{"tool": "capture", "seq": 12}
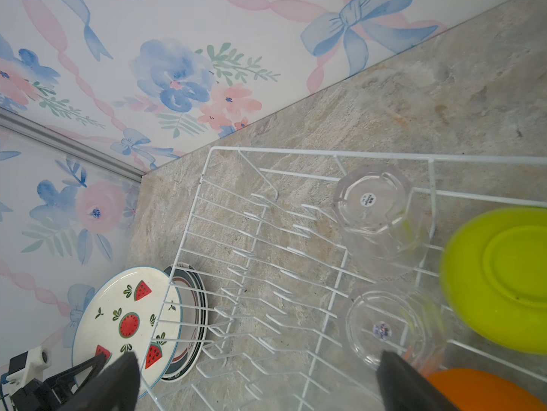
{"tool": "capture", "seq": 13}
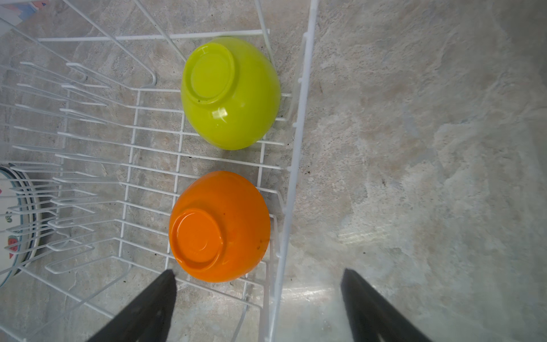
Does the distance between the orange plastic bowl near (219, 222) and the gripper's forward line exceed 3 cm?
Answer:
Yes.
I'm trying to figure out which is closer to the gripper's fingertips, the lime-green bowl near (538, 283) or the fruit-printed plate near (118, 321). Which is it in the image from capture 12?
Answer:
The lime-green bowl.
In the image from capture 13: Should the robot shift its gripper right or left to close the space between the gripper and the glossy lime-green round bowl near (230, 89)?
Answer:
Left.
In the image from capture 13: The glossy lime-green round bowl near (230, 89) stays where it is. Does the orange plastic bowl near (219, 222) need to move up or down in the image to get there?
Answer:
Up.
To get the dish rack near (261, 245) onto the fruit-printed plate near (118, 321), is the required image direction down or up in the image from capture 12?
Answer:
Down.
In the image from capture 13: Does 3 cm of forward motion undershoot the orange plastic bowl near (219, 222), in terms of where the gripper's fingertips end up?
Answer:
Yes.
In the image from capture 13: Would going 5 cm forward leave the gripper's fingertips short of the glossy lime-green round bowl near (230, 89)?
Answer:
Yes.
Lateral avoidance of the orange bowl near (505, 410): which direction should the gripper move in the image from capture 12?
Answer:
Left.
